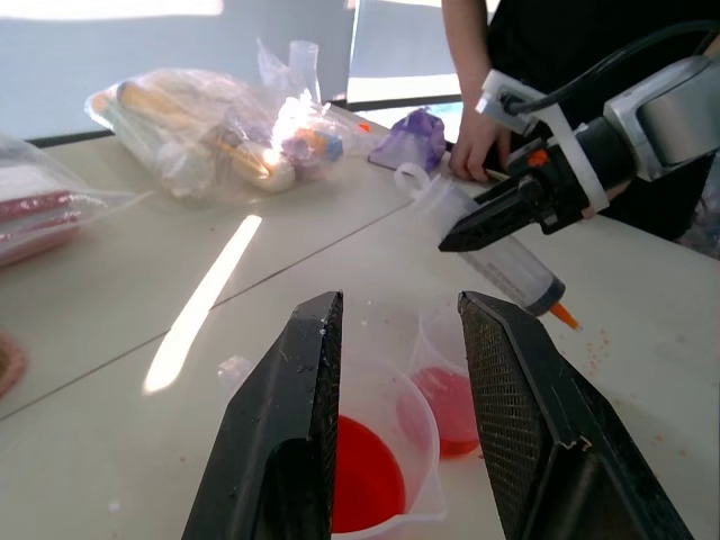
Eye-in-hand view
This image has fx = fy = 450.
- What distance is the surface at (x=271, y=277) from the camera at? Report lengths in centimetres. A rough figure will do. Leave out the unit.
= 43
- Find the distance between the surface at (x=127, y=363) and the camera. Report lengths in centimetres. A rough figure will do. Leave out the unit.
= 32
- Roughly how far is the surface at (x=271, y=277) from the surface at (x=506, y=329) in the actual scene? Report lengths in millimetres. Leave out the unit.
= 369
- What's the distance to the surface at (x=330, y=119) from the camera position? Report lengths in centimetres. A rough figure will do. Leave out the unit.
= 65
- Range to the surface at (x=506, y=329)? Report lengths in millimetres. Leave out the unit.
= 78
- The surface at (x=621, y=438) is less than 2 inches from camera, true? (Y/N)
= N.
